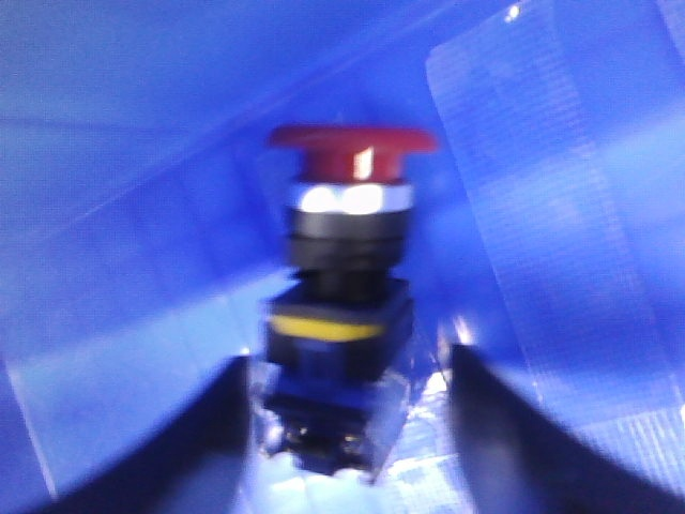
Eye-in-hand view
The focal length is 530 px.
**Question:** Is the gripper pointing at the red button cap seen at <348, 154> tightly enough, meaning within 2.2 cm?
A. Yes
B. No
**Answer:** B

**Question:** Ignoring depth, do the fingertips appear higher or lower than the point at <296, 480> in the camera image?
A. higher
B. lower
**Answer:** A

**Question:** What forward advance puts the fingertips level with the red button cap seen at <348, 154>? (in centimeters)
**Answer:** 1.3 cm

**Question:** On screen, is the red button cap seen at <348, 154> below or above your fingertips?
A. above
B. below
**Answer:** A

